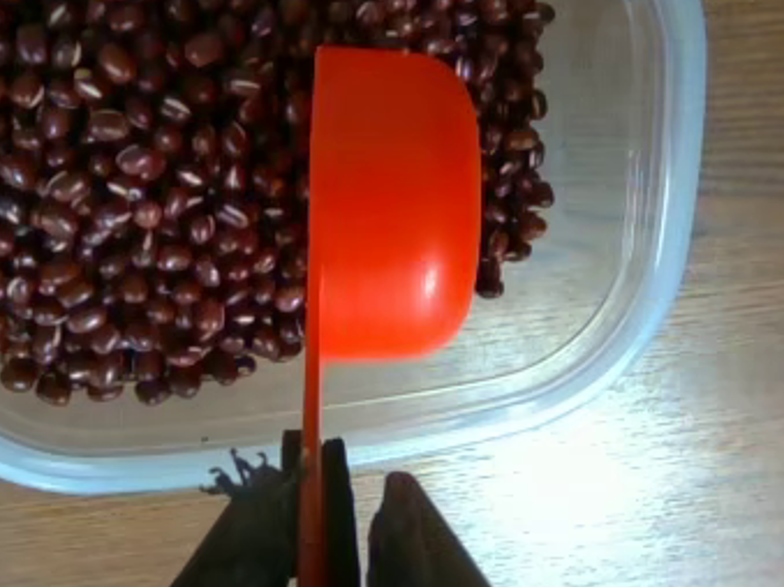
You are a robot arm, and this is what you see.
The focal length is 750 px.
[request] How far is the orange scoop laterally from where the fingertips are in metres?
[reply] right 0.010 m
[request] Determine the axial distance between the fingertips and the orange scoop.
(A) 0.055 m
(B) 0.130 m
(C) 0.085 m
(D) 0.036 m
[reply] A
